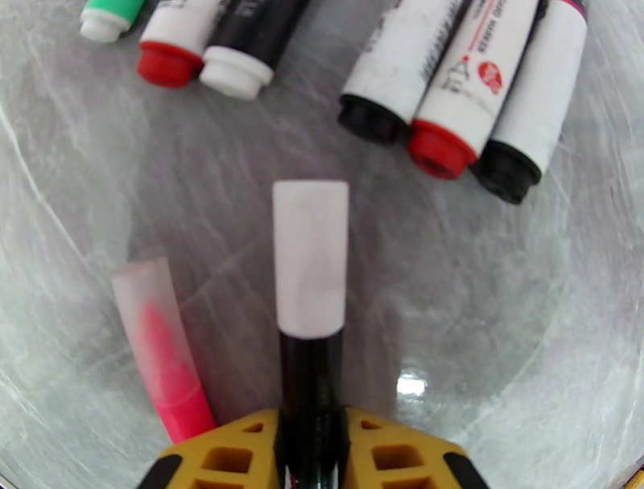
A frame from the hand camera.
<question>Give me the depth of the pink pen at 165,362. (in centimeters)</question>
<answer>Around 7.4cm</answer>
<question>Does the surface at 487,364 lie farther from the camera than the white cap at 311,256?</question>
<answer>Yes</answer>
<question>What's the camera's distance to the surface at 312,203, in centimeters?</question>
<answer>Around 6.2cm</answer>
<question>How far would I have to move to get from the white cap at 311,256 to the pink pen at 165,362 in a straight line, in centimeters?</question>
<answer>Around 4.6cm</answer>
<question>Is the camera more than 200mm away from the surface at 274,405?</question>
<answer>No</answer>
